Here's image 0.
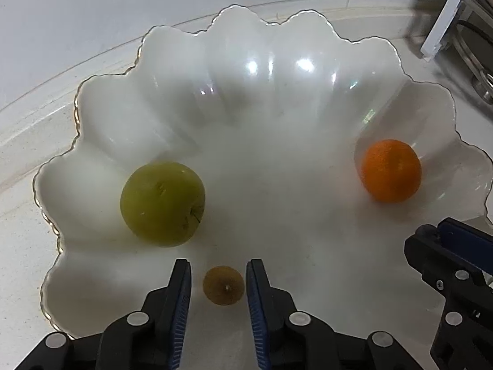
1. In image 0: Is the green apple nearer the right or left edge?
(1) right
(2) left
2
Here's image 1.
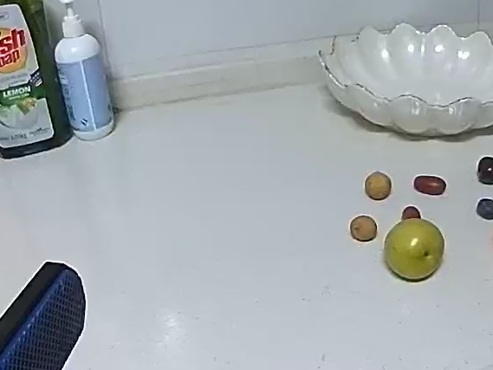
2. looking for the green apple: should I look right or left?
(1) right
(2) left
1
